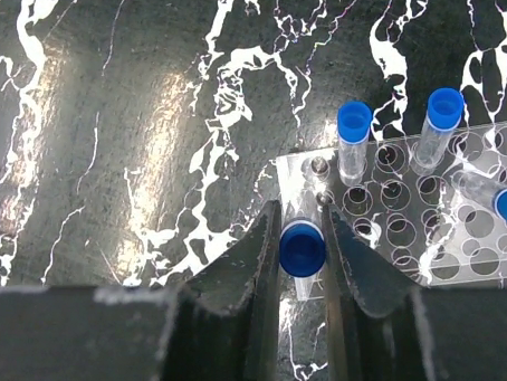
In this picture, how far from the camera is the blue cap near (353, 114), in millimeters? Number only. 166
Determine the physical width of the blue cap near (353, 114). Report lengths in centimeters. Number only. 1.3
